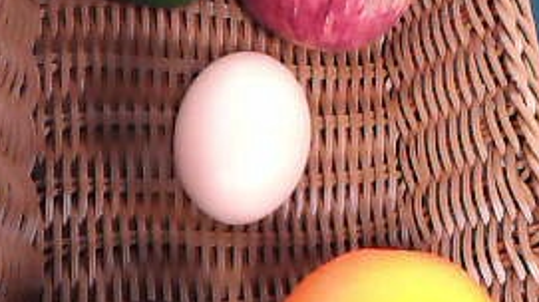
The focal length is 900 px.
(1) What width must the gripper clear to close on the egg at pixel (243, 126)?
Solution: It measures about 4.4 cm.
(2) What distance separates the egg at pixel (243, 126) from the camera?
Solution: It's roughly 28.0 cm from the lens.
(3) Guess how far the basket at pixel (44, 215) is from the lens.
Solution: Depth: 29.3 cm.
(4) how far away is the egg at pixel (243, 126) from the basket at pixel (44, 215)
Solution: Roughly 7.3 cm in a straight line.
